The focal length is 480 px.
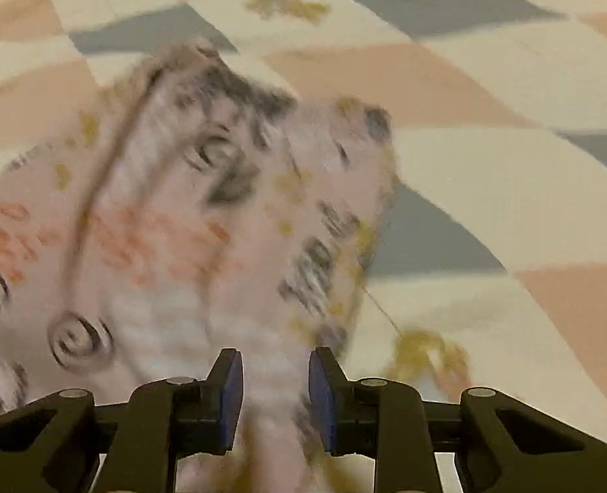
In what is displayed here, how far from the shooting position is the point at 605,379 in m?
0.186

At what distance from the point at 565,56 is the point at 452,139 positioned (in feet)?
0.476

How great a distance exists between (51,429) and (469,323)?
0.583 ft

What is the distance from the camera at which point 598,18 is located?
1.101ft

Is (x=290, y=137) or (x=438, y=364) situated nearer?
(x=438, y=364)

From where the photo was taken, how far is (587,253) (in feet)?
0.735

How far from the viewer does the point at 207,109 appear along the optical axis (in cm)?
27.4

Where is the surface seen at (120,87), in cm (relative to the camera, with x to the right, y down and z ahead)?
(-12.1, -10.6, 29.8)

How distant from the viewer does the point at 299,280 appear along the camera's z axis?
8.25 inches

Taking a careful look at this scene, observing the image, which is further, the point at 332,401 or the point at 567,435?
the point at 332,401

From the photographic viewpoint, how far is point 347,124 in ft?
0.903

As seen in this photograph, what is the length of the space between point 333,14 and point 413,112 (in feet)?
0.488

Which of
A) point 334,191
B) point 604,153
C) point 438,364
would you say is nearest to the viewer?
point 438,364

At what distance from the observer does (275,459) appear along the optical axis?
7.01 inches

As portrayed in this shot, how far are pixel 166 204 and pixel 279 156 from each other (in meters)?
0.065

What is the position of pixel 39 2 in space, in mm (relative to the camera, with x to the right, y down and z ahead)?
(-328, -310, 495)

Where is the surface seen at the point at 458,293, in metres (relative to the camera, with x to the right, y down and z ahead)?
(0.070, 0.021, 0.213)

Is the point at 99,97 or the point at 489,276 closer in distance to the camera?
the point at 489,276

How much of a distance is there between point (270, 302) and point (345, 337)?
35 millimetres

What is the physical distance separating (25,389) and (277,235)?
0.141m

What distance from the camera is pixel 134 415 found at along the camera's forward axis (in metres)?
0.078

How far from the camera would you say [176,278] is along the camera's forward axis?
212 mm

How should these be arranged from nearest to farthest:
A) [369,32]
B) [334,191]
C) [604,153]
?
1. [334,191]
2. [604,153]
3. [369,32]
